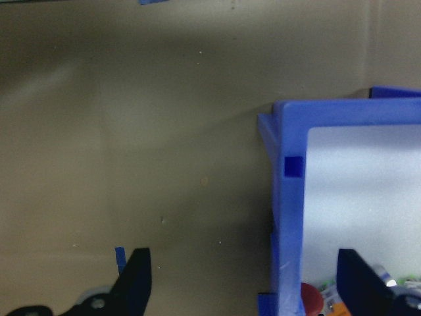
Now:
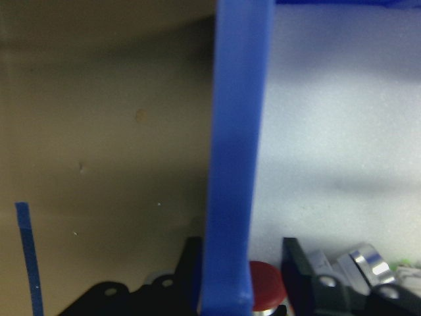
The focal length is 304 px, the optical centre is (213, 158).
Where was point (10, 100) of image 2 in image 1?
[111, 176]
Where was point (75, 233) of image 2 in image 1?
[158, 267]
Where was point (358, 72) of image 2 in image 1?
[361, 145]
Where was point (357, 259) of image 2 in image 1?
hidden
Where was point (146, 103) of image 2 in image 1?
[208, 172]
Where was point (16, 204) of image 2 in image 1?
[116, 248]
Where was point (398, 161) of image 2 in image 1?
[397, 204]
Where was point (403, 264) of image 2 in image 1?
[409, 279]
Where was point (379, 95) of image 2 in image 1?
[378, 160]
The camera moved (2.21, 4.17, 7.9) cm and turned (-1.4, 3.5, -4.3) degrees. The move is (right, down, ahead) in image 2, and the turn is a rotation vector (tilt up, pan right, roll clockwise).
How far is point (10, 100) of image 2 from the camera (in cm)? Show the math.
In image 1: (111, 176)
Lens distortion: small
With the camera's turn undone = (111, 176) rotated by (1.4, -3.5, 4.3) degrees = (89, 160)
Disparity in x = 89 − 10 = 79 px
Pixels from centre = 89 − 213 = -124 px
Depth = (focal length × move right − pixels from centre × move ahead) ÷ disparity = (304 × 2.21 − (-124) × 7.9) ÷ 79 = (671.84 − (-979.6)) ÷ 79 = 1651.44 ÷ 79 = 20.9 cm
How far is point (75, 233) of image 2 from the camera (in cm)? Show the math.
In image 1: (158, 267)
Lens distortion: small
With the camera's turn undone = (158, 267) rotated by (1.4, -3.5, 4.3) degrees = (131, 255)
Disparity in x = 131 − 75 = 56 px
Pixels from centre = 131 − 213 = -82 px
Depth = (focal length × move right − pixels from centre × move ahead) ÷ disparity = (304 × 2.21 − (-82) × 7.9) ÷ 56 = (671.84 − (-647.8)) ÷ 56 = 1319.64 ÷ 56 = 23.6 cm
